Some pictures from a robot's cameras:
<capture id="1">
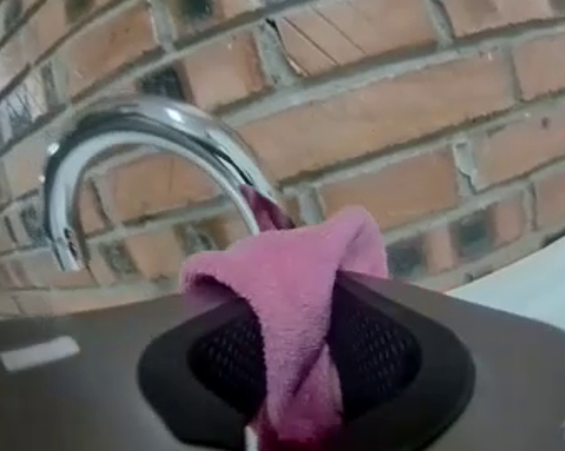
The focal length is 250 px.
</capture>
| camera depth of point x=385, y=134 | 0.158 metres. |
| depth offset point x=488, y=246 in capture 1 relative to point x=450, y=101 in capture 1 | 0.046 metres. |
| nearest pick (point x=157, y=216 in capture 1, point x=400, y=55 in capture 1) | Point x=400, y=55 in capture 1. |
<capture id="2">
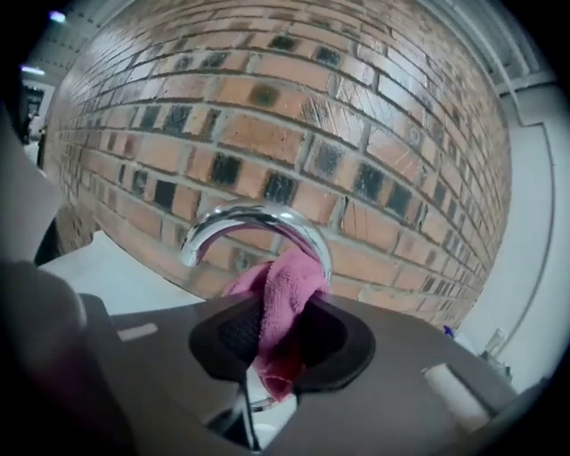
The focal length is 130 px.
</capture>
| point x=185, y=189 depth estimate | 0.169 metres. |
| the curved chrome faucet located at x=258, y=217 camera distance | 0.090 metres. |
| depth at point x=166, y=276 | 0.203 metres. |
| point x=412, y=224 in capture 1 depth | 0.185 metres. |
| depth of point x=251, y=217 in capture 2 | 0.090 metres. |
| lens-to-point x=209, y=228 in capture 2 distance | 0.090 metres. |
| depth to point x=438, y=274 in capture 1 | 0.203 metres. |
